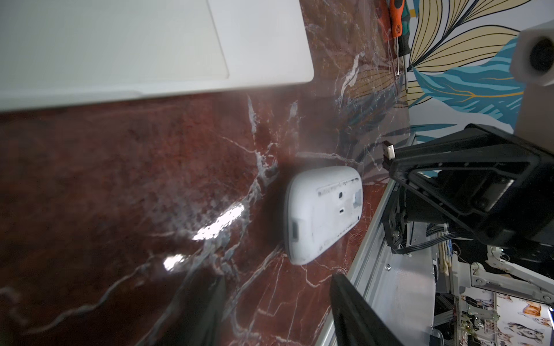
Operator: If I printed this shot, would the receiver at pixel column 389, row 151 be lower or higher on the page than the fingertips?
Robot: higher
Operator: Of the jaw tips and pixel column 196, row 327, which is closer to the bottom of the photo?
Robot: pixel column 196, row 327
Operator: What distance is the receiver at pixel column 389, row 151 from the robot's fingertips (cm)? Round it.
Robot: 13
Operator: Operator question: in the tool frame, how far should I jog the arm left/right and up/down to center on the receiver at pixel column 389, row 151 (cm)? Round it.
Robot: 9 right, then 3 up
